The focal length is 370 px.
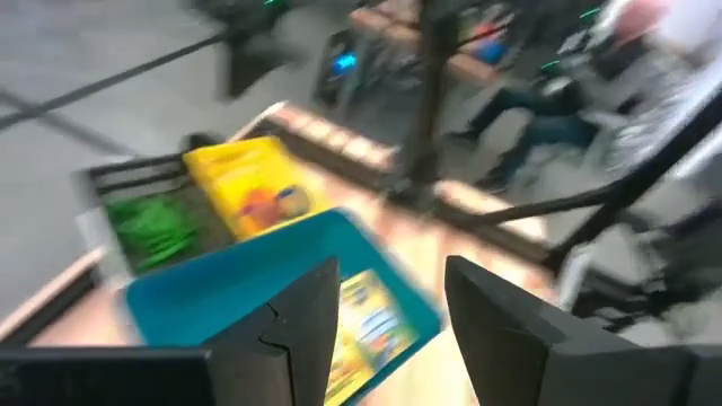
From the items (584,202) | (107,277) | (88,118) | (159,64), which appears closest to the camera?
(107,277)

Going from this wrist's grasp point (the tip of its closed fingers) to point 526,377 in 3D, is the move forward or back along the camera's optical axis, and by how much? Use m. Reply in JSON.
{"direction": "back", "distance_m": 0.045}

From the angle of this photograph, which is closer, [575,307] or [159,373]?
[159,373]

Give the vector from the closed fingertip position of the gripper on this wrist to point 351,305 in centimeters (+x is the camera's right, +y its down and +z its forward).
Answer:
(-2.3, 8.7, 28.4)

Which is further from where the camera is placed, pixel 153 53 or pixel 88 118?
pixel 153 53

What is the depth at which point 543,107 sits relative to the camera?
2.275 meters

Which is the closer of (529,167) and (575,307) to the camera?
(575,307)

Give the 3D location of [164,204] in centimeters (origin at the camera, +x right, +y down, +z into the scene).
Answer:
(-23.8, -0.2, 43.4)

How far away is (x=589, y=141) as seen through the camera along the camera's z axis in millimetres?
2027

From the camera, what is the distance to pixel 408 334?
39.1 cm

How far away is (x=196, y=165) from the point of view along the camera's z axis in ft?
1.483

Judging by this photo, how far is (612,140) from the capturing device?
1910 millimetres

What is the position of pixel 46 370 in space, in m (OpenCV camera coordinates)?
(-0.030, 0.016, 0.035)

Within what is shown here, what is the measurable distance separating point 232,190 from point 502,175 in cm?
239.3

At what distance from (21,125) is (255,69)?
1991 mm

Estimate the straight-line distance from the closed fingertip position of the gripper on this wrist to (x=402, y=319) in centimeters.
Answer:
31.0

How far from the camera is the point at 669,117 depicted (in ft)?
5.683

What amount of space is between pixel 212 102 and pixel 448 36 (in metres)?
2.180

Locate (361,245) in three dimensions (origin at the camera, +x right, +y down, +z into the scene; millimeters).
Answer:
(-2, 46, 437)

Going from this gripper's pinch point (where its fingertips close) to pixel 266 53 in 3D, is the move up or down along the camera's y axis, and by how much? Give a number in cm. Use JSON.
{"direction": "up", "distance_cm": 18.3}

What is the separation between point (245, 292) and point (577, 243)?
69.6 centimetres

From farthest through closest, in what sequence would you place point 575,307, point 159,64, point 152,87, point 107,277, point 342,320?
point 159,64, point 152,87, point 575,307, point 107,277, point 342,320

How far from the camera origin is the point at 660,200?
3447 mm

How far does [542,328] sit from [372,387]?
12.30 inches

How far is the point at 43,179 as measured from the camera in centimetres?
155.5

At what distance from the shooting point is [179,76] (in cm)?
246.9

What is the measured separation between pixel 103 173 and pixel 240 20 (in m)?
0.226
